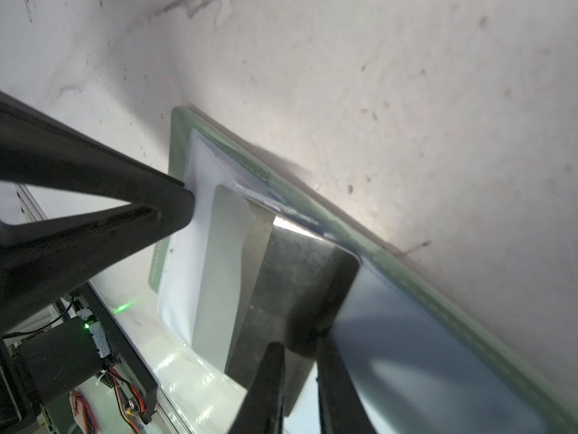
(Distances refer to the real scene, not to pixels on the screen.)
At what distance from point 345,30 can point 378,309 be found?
0.07m

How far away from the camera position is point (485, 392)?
0.07 m

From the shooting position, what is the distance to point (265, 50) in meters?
0.08

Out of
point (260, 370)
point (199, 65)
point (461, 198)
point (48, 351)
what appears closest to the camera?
point (461, 198)

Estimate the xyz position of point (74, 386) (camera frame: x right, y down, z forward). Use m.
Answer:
(-0.215, 0.158, 0.282)

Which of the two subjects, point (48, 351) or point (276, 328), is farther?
point (48, 351)

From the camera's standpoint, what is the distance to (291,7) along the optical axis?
7.2 cm

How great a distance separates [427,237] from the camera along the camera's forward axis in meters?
0.07

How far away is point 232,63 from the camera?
9.1 centimetres

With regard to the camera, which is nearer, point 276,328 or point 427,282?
point 427,282

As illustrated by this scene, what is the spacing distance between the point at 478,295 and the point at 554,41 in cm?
5.2

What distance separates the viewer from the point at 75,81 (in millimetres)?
178

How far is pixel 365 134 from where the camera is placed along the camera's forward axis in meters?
0.07

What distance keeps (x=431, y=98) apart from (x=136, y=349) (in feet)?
1.02

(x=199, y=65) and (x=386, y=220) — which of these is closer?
(x=386, y=220)

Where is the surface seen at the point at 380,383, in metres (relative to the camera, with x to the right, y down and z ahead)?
(0.030, 0.049, 0.087)

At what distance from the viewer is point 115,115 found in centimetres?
15.5

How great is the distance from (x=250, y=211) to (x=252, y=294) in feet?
0.11

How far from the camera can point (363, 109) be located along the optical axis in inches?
2.67

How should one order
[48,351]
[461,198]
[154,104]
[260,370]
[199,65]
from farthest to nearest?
[48,351], [154,104], [199,65], [260,370], [461,198]

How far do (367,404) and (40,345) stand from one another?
314 mm

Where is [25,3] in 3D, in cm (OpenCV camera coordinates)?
(-19.6, -14.8, 19.7)
